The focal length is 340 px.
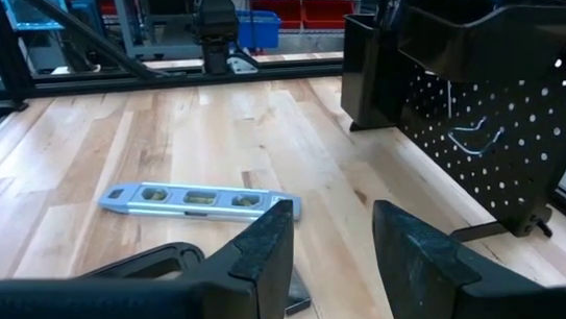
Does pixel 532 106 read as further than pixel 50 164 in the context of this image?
No

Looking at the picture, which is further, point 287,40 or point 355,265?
point 287,40

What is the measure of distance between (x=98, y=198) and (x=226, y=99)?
1.019 feet

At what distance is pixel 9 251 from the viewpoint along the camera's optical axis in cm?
34.5

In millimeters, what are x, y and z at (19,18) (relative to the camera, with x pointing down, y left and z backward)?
(-867, 1614, -2123)

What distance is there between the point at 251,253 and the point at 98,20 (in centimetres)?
265.4

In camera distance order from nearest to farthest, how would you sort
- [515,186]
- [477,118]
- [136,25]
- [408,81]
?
[515,186] < [477,118] < [408,81] < [136,25]

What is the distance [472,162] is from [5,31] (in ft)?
2.486

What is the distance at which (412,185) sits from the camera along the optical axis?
428 millimetres

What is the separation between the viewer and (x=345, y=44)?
46.2 cm

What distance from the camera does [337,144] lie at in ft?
1.686

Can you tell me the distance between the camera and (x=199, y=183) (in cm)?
43.4

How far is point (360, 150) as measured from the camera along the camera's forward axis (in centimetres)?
49.9

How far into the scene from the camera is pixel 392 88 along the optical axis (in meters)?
0.440

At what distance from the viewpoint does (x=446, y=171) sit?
0.420 metres

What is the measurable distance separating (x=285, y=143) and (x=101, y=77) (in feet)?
1.442

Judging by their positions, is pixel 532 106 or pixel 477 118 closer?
pixel 532 106

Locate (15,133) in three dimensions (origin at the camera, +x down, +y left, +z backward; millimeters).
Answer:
(-40, 417, -544)

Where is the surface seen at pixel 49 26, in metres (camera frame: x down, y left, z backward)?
(-0.842, 1.475, -2.179)

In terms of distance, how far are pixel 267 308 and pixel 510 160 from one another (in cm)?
34.9

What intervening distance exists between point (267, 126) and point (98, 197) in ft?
0.869

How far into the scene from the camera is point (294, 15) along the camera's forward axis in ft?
11.233

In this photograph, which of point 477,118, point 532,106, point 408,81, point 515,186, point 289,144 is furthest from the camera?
point 289,144
